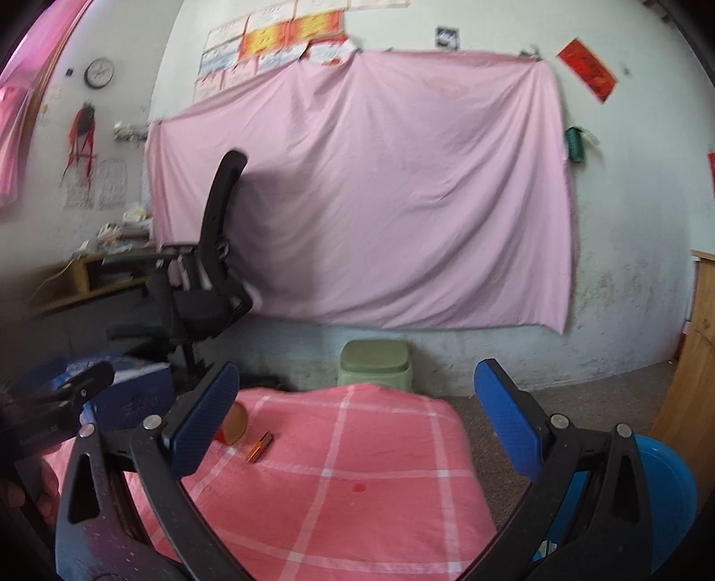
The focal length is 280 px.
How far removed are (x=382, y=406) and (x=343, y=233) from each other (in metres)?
0.78

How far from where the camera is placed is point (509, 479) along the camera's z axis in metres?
0.60

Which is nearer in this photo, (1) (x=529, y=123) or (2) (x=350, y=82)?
(1) (x=529, y=123)

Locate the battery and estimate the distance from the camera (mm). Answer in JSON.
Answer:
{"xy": [260, 446], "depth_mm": 237}

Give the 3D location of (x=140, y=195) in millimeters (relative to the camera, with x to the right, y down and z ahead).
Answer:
(-1246, -523, 1190)

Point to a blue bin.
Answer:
[670,501]

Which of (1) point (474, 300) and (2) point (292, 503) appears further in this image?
(1) point (474, 300)

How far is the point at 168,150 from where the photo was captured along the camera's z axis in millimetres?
1043

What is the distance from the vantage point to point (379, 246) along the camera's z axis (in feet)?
3.24

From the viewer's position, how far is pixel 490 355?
40.31 inches

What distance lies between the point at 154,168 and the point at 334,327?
1.21 metres

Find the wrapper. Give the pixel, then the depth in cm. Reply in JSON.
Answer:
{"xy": [233, 428], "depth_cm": 24.0}

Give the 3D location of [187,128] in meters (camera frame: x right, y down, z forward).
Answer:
(-0.825, -0.777, 1.017)

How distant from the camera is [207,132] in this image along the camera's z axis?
3.321 feet

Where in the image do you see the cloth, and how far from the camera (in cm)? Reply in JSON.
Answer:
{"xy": [340, 483], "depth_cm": 19.6}

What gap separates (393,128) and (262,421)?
1.01m

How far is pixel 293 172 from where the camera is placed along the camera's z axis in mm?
995

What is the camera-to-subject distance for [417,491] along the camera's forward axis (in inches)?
6.96

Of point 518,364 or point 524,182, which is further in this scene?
point 518,364

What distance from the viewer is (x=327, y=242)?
1.02 metres

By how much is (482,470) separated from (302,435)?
0.76 meters
